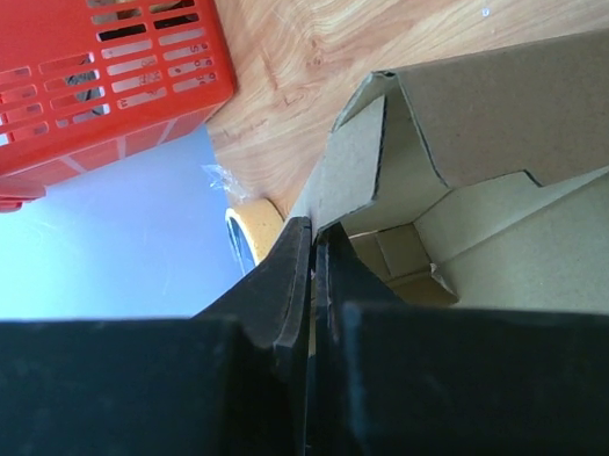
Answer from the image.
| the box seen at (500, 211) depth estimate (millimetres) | 184 |
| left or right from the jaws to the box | right |
